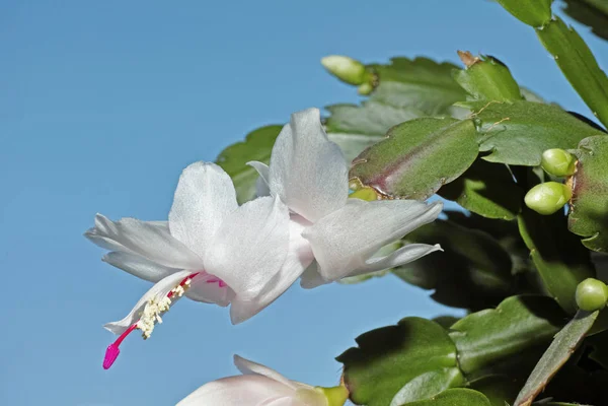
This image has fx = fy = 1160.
- open gripper how much for the white petal at (363,231)?
- ~0.5 inches
- Depth estimate for the white petal at (363,231), please.
- ~9.7 inches
- Report the longest visible dimension of the pink stigma at (116,344).
- ~1.2 inches
- Give me the longest visible dimension of the white petal at (363,231).
- ~1.1 inches
